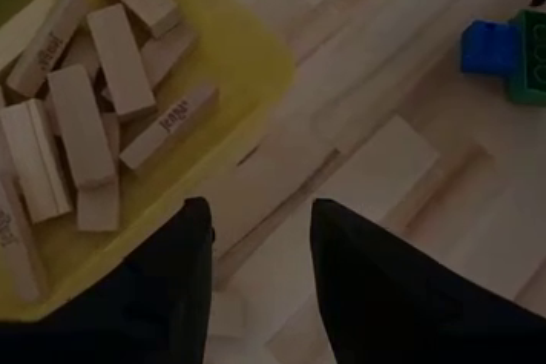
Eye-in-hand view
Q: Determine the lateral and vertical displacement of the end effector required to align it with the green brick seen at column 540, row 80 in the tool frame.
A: Go 8.2 inches right and 0.9 inches down.
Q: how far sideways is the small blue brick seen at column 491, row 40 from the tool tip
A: My estimate is 7.1 inches right.
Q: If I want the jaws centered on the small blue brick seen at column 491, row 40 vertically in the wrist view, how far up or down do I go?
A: Target offset 0.1 inches up.
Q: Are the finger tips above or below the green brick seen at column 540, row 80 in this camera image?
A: In the camera image, the finger tips are below the green brick seen at column 540, row 80.
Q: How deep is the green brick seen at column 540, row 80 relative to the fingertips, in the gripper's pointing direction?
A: About 9.3 inches along the axis.
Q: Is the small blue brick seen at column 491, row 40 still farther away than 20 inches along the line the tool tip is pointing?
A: no
